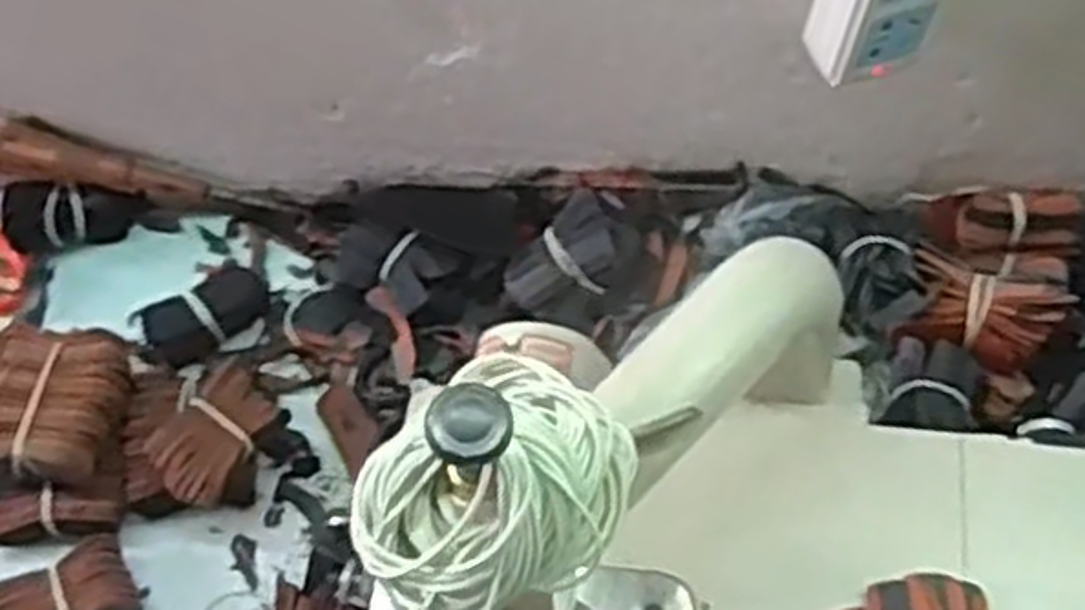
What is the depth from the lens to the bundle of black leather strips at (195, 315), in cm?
74.6
